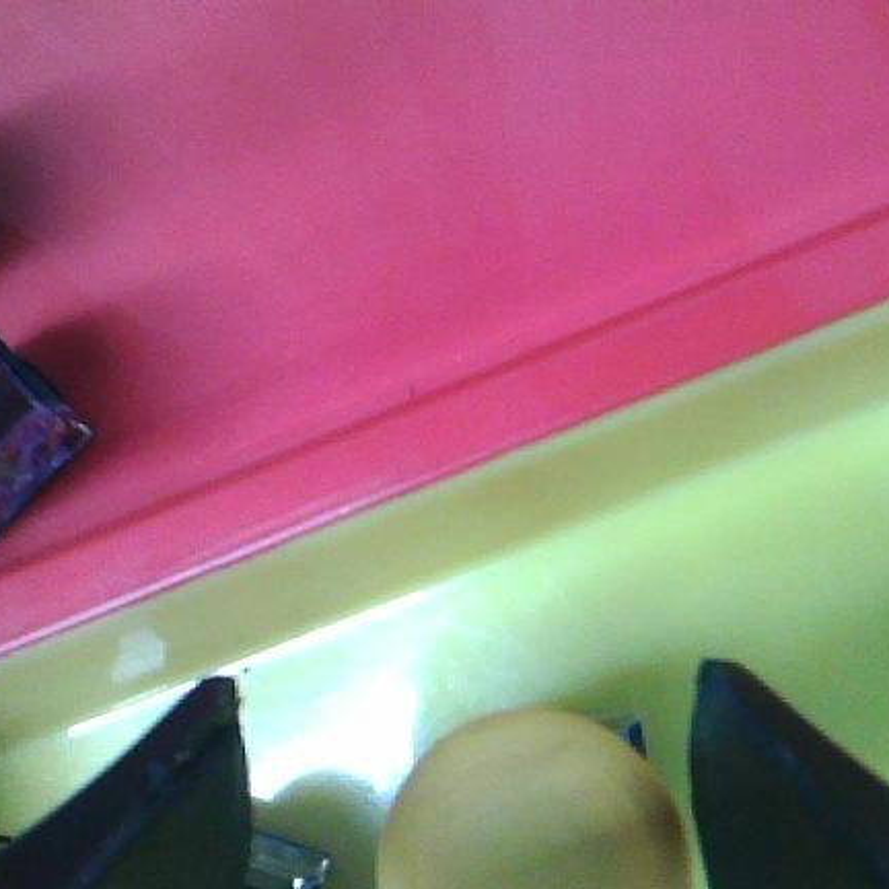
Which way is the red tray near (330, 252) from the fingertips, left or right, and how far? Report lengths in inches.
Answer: left: 1.3
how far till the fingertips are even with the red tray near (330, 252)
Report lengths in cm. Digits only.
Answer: 12.5
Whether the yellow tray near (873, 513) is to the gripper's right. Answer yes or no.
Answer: Yes
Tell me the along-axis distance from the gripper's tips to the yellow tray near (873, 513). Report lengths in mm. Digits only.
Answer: 85
